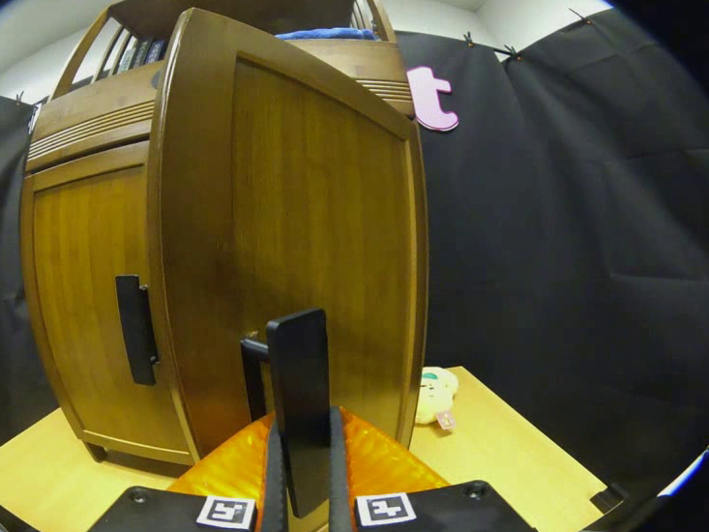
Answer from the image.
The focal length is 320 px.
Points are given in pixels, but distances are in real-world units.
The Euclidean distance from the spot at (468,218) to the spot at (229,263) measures 743 mm.
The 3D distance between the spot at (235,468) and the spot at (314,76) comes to 221 mm.
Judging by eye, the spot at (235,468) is 76 mm from the camera.
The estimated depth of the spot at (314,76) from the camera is 154 mm.
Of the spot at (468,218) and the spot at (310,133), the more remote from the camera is the spot at (468,218).
